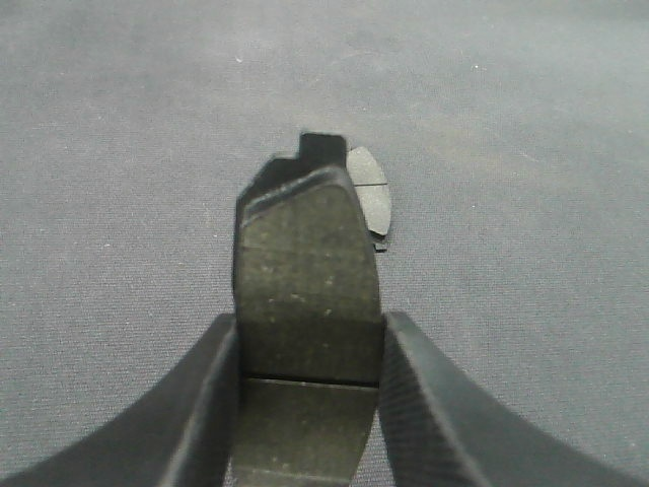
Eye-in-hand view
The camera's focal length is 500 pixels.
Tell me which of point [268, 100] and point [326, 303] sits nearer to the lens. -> point [326, 303]
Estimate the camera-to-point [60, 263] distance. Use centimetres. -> 36.4 centimeters
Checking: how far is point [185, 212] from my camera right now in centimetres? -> 40.5 centimeters
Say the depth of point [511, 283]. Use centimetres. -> 40.1 centimeters
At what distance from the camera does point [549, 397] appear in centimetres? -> 34.8 centimeters
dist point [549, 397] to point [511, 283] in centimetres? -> 8.9 centimeters
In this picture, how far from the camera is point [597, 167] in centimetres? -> 50.0 centimeters
